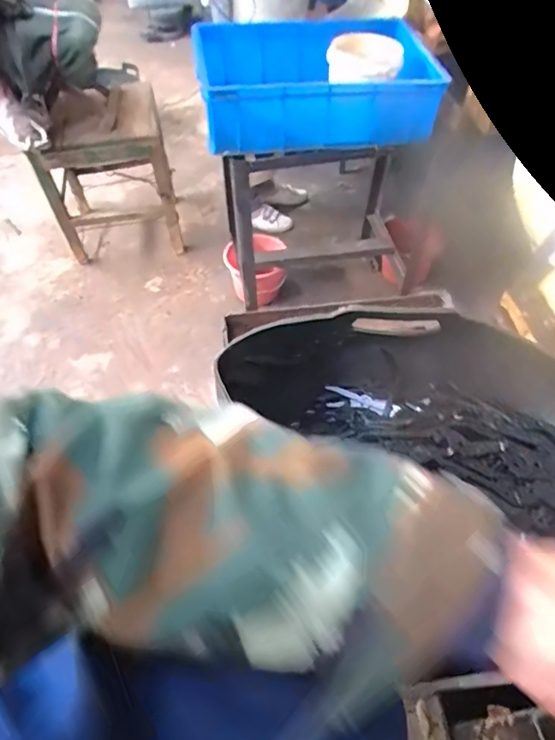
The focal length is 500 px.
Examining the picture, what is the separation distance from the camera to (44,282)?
2.06m

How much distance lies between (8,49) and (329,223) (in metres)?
1.28

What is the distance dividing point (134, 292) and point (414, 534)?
6.367 feet

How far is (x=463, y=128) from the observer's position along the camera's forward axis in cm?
153.7

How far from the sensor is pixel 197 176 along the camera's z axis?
236.0 centimetres

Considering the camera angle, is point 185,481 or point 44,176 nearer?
point 185,481

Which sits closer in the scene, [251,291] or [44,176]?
[251,291]

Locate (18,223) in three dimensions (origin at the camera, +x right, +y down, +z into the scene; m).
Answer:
(-1.158, -0.653, 2.252)

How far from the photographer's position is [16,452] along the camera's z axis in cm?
20.7

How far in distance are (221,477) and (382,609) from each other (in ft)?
0.26

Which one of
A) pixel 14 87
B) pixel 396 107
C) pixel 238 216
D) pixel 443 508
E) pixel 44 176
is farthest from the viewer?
pixel 44 176

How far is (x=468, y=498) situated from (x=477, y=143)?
5.123ft

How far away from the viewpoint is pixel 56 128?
1.49 metres

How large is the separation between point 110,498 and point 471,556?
13.7 cm

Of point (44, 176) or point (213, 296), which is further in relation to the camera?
point (213, 296)

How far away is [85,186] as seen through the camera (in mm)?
2164

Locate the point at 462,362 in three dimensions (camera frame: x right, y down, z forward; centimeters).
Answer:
(21.4, -0.8, 58.0)

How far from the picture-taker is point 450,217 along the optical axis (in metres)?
1.61

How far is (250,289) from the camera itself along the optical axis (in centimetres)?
149.2

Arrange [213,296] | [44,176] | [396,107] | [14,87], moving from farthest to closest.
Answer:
[213,296], [44,176], [14,87], [396,107]

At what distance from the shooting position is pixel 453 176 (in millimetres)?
1585

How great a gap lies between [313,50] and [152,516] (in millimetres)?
1425

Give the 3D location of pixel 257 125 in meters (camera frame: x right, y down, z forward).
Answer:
(-0.043, -0.524, 1.079)
